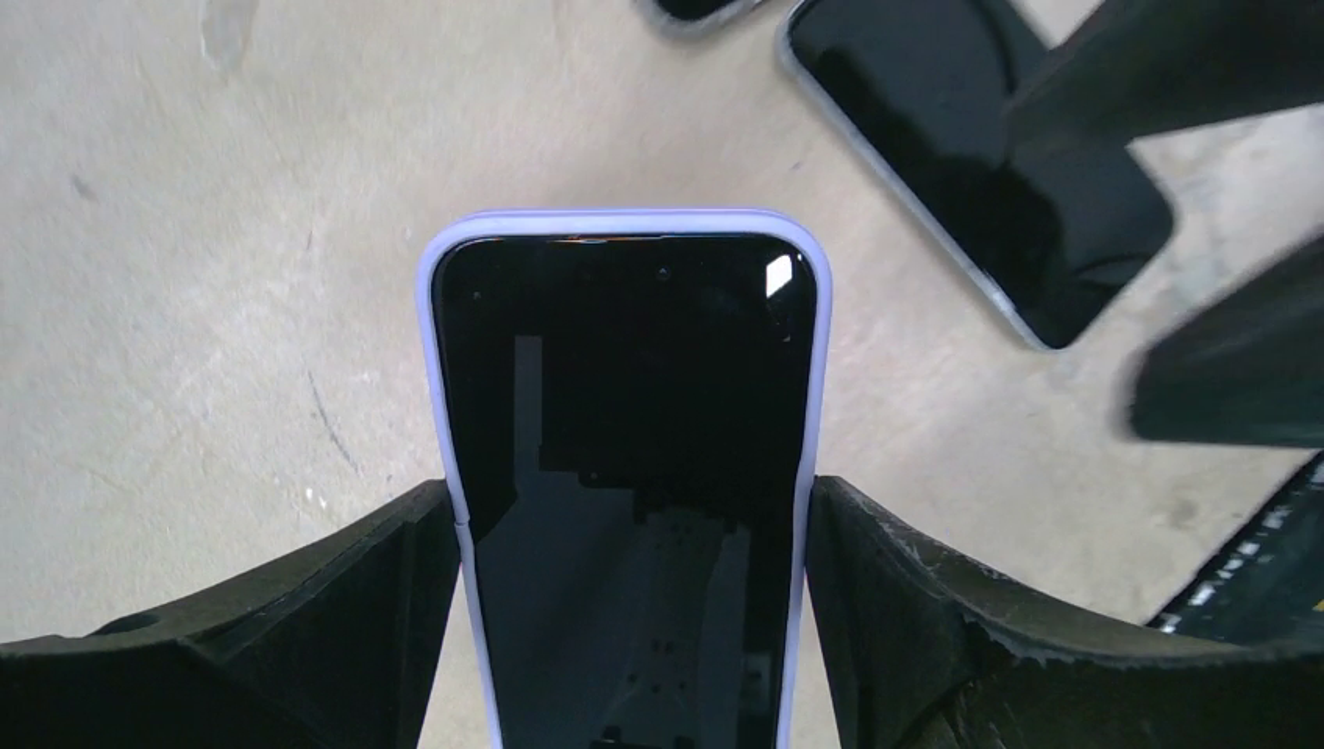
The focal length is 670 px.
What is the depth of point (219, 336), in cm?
20.1
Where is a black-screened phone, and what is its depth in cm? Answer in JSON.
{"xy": [625, 390], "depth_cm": 12.5}
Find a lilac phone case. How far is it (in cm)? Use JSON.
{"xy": [625, 220], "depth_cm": 11.4}
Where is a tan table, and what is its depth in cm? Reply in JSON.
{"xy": [188, 312], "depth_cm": 19.9}
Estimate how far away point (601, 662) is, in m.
0.15
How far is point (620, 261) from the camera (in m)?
0.12
